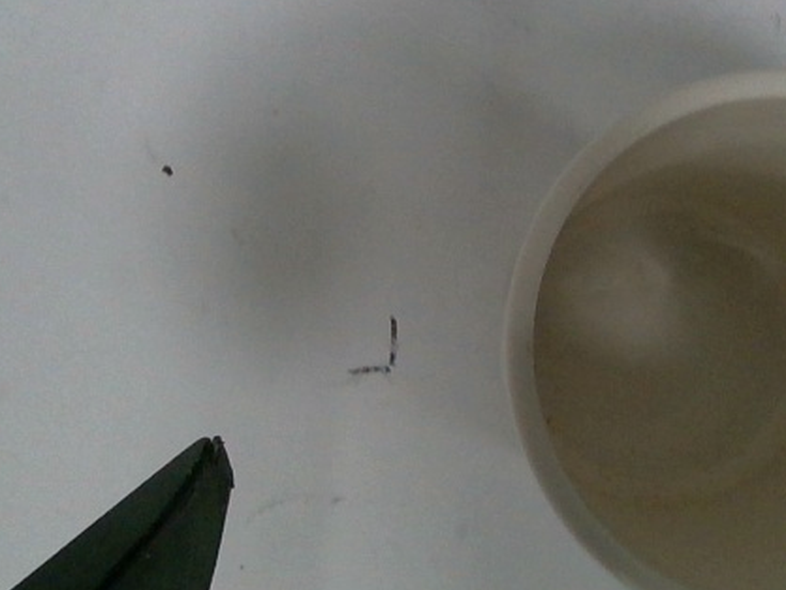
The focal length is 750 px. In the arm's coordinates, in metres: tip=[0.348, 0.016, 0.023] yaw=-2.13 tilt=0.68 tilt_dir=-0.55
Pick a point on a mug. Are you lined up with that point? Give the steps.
Mug: pixel (781, 354)
Where the gripper would land if lowered straight down: (506, 438)
Gap right in the image ≈ 0.080 m
Gap up in the image ≈ 0.019 m
Image right, in the arm's axes = (cos(yaw), sin(yaw)) = (cos(-2.13), sin(-2.13)) = (-0.531, -0.848)
Image up, in the arm's axes = (-sin(yaw), cos(yaw)) = (0.848, -0.531)
Move = gap right * image right + gap up * image up = 0.080 * (-0.531, -0.848) + 0.019 * (0.848, -0.531) = (-0.026, -0.078) m
Target = tip + move = (0.348, 0.016) + (-0.026, -0.078) = (0.322, -0.062) m
Length of the move = sqrt((-0.026)^2 + (-0.078)^2) = 0.082 m
Lined up (within 0.02 m)? 0.082 >= 0.02, so no
